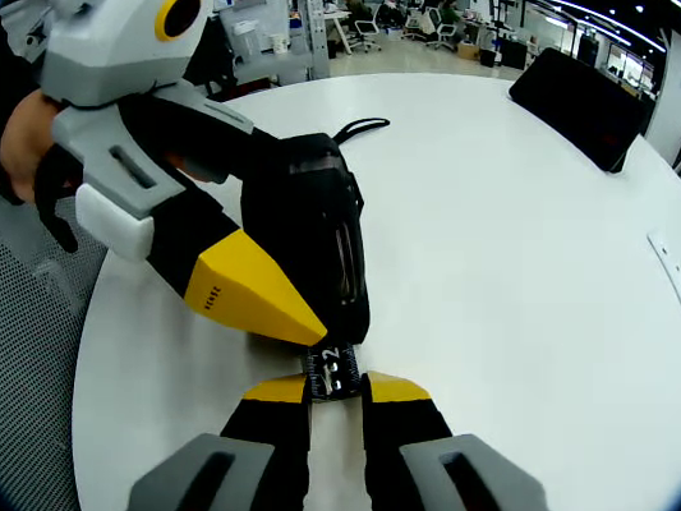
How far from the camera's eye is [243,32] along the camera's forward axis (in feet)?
2.189

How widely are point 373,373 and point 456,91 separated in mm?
422

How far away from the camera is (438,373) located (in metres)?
0.122

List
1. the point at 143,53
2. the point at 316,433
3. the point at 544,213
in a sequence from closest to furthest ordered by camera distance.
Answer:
1. the point at 143,53
2. the point at 316,433
3. the point at 544,213

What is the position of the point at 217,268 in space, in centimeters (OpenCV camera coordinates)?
(-3.6, 0.4, 7.4)

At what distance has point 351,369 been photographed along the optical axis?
0.113 metres

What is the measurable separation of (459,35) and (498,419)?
17.506ft

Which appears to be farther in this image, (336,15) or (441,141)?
(336,15)

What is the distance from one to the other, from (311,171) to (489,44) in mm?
5215

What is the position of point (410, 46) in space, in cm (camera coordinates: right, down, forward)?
(127.2, -359.1, 355.2)

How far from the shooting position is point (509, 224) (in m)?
0.175

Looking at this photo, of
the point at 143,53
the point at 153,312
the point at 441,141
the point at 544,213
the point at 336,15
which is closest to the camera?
the point at 143,53

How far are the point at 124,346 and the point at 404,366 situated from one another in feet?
0.599

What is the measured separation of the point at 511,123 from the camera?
0.276 meters

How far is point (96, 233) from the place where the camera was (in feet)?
0.209

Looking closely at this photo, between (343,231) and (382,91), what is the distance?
0.342 metres

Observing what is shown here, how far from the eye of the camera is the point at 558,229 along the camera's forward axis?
0.552ft

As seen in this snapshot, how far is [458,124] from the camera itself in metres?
0.269

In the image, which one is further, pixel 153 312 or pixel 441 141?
pixel 441 141

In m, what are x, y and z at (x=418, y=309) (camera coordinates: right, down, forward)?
(0.043, 0.030, 0.144)

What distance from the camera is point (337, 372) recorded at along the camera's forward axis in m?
0.112

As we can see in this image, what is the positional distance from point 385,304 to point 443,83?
410 mm

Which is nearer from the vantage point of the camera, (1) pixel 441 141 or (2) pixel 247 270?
(2) pixel 247 270
